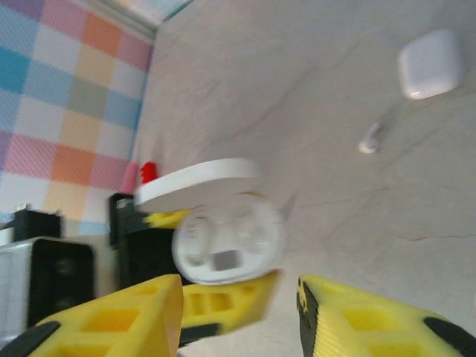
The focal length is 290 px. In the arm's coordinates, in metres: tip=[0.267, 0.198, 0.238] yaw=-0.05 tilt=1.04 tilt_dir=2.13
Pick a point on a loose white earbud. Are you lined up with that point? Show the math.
Loose white earbud: at (370, 140)
Spot straight below the gripper: (428, 281)
Gap right in the image ≈ -0.023 m
Gap up in the image ≈ 0.136 m
Image right, in the arm's axes = (cos(yaw), sin(yaw)) = (cos(-0.05), sin(-0.05)) = (0.999, -0.050)
Image up, in the arm's axes = (-sin(yaw), cos(yaw)) = (0.050, 0.999)
Move = gap right × image right + gap up × image up = -0.023 × (0.999, -0.050) + 0.136 × (0.050, 0.999) = (-0.016, 0.137) m
New position = tip + move = (0.267, 0.198) + (-0.016, 0.137) = (0.251, 0.335) m
Distance to move = √((-0.016)² + 0.137²) = 0.138 m
Lined up (within 0.02 m)? 0.138 ≥ 0.02, so no
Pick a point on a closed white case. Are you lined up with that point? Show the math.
Closed white case: at (432, 63)
Spot straight below the gripper: (428, 281)
Gap right in the image ≈ 0.045 m
Gap up in the image ≈ 0.181 m
Image right, in the arm's axes = (cos(yaw), sin(yaw)) = (cos(-0.05), sin(-0.05)) = (0.999, -0.050)
Image up, in the arm's axes = (-sin(yaw), cos(yaw)) = (0.050, 0.999)
Move = gap right × image right + gap up × image up = 0.045 × (0.999, -0.050) + 0.181 × (0.050, 0.999) = (0.054, 0.179) m
New position = tip + move = (0.267, 0.198) + (0.054, 0.179) = (0.321, 0.377) m
Distance to move = √(0.054² + 0.179²) = 0.187 m
Lined up (within 0.02 m)? 0.187 ≥ 0.02, so no
